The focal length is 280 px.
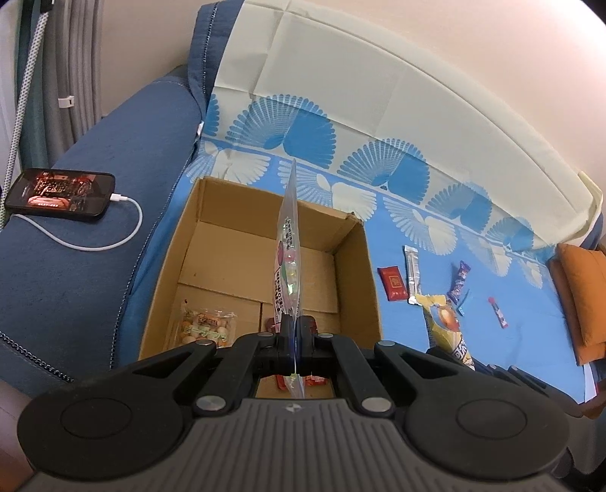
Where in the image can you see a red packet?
[271, 324]

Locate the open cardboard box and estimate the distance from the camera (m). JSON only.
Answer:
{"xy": [175, 243], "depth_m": 0.340}

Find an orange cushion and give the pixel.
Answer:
(583, 291)

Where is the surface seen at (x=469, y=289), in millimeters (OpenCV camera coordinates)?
(466, 97, 652)

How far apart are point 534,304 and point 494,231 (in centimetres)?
31.9

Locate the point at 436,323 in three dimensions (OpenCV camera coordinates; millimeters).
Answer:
(105, 53, 189)

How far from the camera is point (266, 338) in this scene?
10.3 centimetres

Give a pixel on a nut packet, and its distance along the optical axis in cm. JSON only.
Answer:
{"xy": [205, 327], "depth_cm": 34.9}

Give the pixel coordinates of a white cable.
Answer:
[90,249]

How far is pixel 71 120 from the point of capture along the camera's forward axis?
58.9 cm

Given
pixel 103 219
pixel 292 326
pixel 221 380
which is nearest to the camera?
pixel 221 380

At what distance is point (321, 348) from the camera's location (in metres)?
0.104

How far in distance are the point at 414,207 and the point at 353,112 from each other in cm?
33.5

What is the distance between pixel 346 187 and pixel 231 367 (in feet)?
2.249

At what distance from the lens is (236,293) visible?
1.388 ft

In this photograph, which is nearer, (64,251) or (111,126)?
(64,251)

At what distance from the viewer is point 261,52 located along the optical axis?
1.637ft

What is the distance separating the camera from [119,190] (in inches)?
12.72

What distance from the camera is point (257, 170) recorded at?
0.657m

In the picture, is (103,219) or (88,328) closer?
(88,328)

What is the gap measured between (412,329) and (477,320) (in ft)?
0.775

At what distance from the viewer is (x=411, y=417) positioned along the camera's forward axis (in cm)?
5.2
